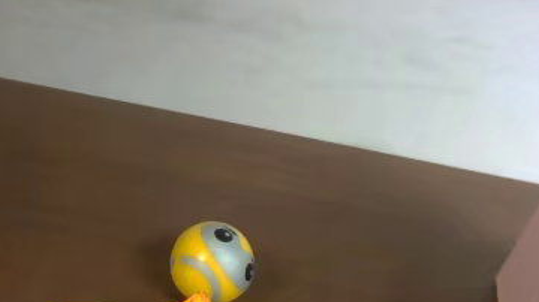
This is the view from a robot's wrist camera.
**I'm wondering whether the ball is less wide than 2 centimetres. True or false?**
false

